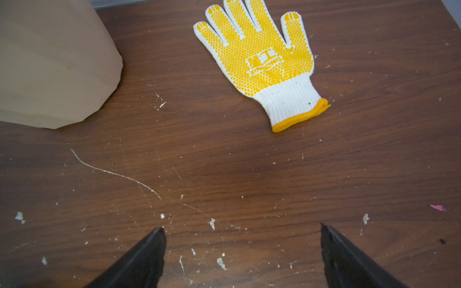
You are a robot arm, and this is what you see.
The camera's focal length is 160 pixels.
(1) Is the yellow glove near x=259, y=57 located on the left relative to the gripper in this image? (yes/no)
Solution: No.
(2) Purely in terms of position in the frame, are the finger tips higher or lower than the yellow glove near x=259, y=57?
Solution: In the frame, the finger tips appear lower than the yellow glove near x=259, y=57.
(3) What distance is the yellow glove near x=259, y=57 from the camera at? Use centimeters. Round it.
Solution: 22 centimeters or so.
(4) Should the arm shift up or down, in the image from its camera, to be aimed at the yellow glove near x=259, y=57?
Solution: Up, in the camera frame.
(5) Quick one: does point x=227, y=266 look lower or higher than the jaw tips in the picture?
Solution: In the picture, point x=227, y=266 appears lower than the jaw tips.
